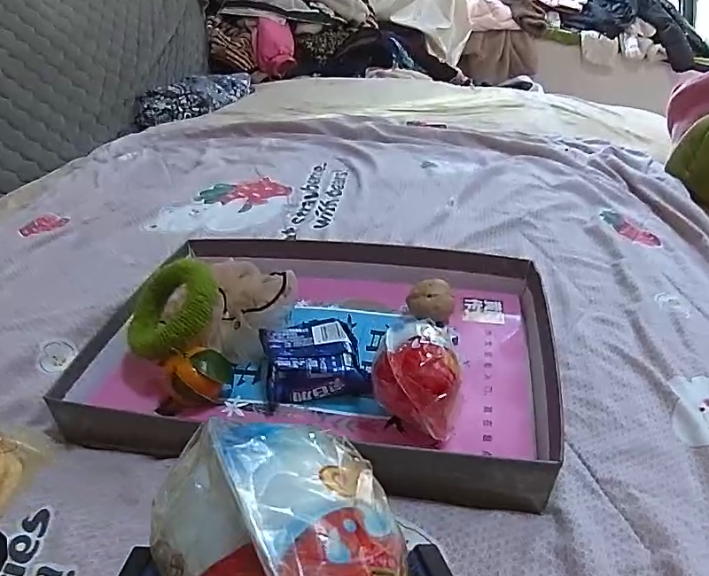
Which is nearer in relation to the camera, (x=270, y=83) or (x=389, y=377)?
(x=389, y=377)

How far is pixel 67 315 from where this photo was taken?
0.42 m

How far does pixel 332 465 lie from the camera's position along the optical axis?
10.7 cm

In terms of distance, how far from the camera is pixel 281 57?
174.0 centimetres

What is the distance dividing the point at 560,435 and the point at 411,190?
0.43 meters

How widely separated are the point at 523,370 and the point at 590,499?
0.11 m

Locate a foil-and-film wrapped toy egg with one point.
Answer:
(284, 565)

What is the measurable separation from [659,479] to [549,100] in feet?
4.50

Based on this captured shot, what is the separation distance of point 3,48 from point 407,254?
96.9 centimetres

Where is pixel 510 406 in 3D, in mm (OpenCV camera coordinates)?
(96, 68, 317)

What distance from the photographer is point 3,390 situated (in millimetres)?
330

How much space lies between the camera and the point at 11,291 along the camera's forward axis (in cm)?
47.3

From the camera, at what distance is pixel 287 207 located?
23.80 inches

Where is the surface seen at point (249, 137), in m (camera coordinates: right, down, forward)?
(-0.171, -0.263, 0.901)

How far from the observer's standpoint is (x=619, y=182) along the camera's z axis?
2.275ft

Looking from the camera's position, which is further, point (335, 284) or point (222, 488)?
point (335, 284)

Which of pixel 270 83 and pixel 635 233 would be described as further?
pixel 270 83

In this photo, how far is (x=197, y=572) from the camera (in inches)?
3.44
